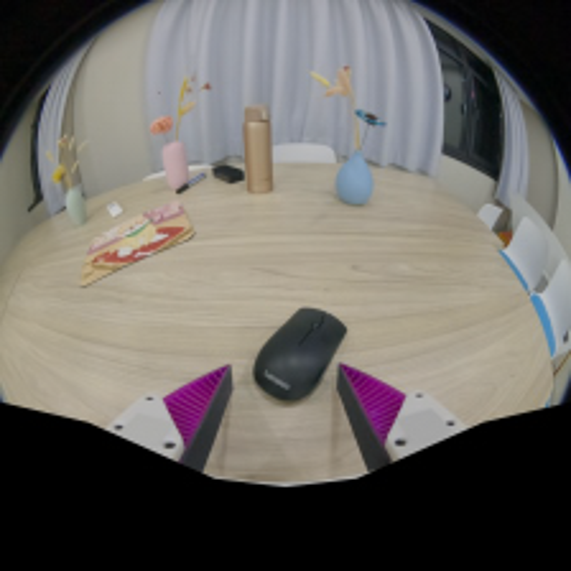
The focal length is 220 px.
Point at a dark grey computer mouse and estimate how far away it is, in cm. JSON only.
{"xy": [296, 358], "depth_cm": 18.4}
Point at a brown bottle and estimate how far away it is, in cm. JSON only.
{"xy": [256, 118], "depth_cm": 36.9}
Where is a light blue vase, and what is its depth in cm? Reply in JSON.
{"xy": [353, 182], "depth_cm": 41.5}
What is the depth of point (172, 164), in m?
0.487
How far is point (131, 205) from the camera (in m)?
0.506
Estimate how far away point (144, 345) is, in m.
0.214
